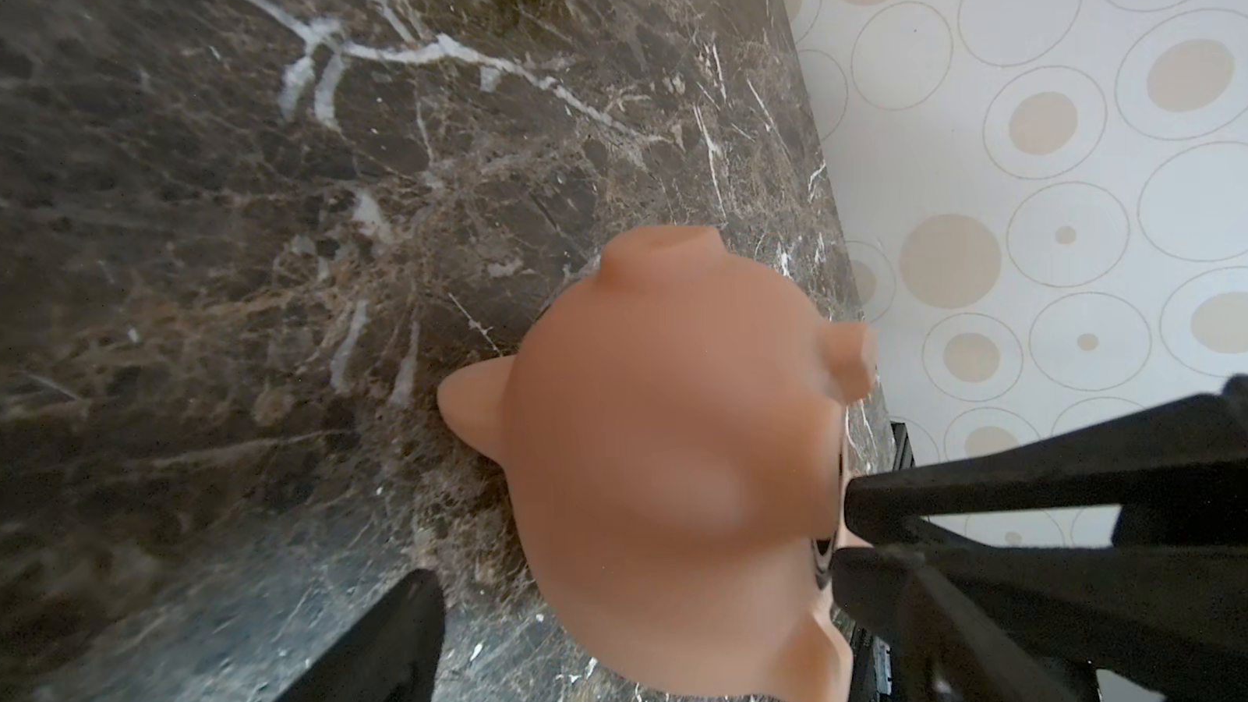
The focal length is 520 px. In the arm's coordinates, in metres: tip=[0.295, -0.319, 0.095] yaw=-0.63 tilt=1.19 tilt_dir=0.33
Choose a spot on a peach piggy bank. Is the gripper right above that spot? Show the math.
Peach piggy bank: pixel (657, 423)
Where the gripper would land: (407, 579)
Gap right in the picture ≈ 0.000 m
Gap up in the picture ≈ 0.030 m
Picture right, in the arm's axes = (cos(yaw), sin(yaw)) = (cos(-0.63), sin(-0.63)) = (0.808, -0.589)
Picture up, in the arm's axes = (-sin(yaw), cos(yaw)) = (0.589, 0.808)
Move = gap right · picture right + gap up · picture up = 0.000 · (0.808, -0.589) + 0.030 · (0.589, 0.808) = (0.018, 0.024) m
Goal = tip + move = (0.295, -0.319) + (0.018, 0.024) = (0.313, -0.295) m
Length of the move = √(0.018² + 0.024²) = 0.030 m
Lined up (within 0.02 m)? 0.030 ≥ 0.02, so no
